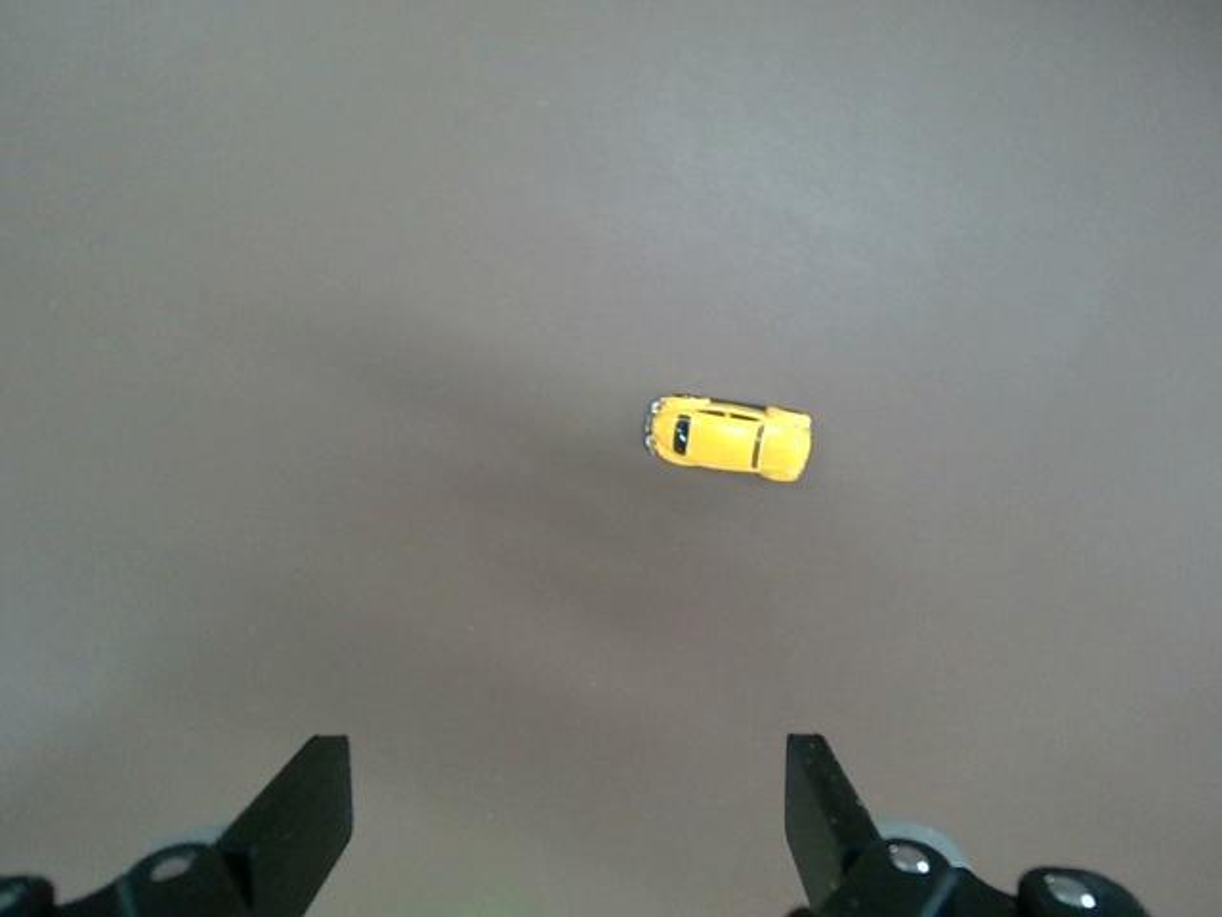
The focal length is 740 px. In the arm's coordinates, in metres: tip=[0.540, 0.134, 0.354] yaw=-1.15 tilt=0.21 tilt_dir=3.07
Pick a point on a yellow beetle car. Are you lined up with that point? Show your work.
Yellow beetle car: pixel (694, 430)
Going straight down, the gripper lands at: (651, 424)
Offset right in the picture: about 0.028 m
Offset up in the picture: about -0.001 m
Picture right, in the arm's axes = (cos(yaw), sin(yaw)) = (cos(-1.15), sin(-1.15)) = (0.408, -0.913)
Picture up, in the arm's axes = (-sin(yaw), cos(yaw)) = (0.913, 0.408)
Move = offset right * picture right + offset up * picture up = 0.028 * (0.408, -0.913) + (-0.001) * (0.913, 0.408) = (0.011, -0.026) m
New position = tip + move = (0.540, 0.134) + (0.011, -0.026) = (0.551, 0.108) m
Distance to move = sqrt(0.011^2 + (-0.026)^2) = 0.028 m
Lined up (within 0.02 m)? 0.028 >= 0.02, so no
